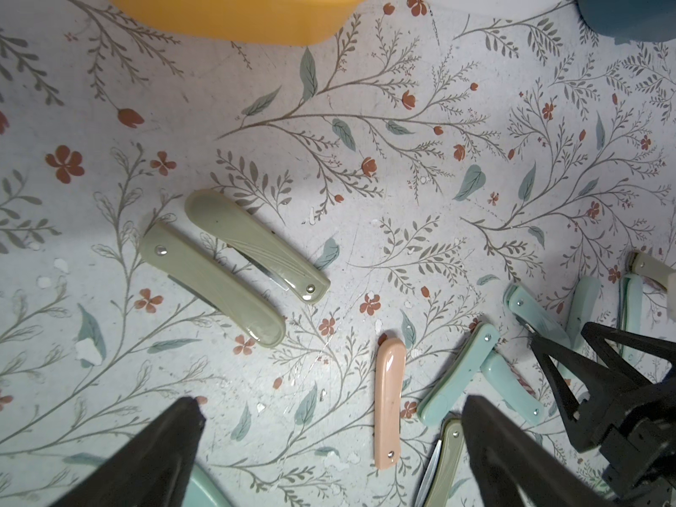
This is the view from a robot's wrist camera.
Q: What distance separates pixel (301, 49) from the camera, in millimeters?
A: 175 mm
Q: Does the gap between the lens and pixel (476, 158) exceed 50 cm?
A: No
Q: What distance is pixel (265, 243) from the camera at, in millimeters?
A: 177 mm
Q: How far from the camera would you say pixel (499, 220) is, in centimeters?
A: 24.6 cm
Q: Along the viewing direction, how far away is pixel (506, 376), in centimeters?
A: 26.3 cm
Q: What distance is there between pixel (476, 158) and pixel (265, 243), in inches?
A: 7.0 in
